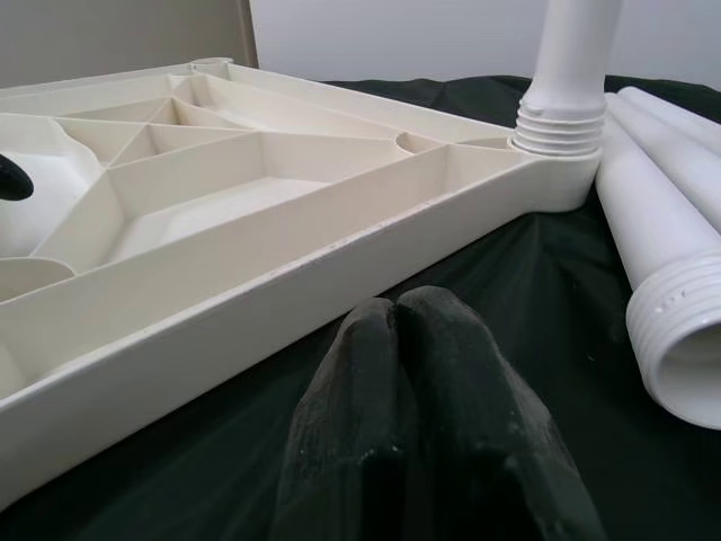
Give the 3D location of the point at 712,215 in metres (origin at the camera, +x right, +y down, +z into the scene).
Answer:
(0.128, -0.017, 0.165)

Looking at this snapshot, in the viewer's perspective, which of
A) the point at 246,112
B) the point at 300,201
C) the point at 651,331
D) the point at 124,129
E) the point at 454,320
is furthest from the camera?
the point at 246,112

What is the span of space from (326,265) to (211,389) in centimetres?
4.7

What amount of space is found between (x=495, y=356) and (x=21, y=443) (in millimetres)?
96

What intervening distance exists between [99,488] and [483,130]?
0.702 ft

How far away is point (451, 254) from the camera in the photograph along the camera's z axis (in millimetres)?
184

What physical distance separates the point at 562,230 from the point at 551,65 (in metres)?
0.070

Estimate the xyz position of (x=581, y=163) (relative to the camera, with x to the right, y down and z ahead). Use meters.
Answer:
(0.098, -0.044, 0.201)

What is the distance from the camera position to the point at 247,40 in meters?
0.615

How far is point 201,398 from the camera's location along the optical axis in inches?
4.96

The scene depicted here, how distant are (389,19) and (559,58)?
41.2 centimetres

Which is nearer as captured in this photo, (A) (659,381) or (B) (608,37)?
(A) (659,381)

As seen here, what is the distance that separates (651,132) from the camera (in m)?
0.241

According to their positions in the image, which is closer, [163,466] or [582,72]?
[163,466]

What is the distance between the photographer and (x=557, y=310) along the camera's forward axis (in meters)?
0.154

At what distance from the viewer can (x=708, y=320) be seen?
9.7 cm

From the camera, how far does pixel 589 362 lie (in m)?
0.132

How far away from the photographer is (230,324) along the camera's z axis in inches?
4.61

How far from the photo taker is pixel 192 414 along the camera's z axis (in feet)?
0.401

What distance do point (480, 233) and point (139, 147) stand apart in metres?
0.179

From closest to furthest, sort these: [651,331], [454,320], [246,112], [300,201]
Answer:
[454,320]
[651,331]
[300,201]
[246,112]

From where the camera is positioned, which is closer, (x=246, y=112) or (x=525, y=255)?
(x=525, y=255)

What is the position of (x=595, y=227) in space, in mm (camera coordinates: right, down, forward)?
(107, -17, 207)
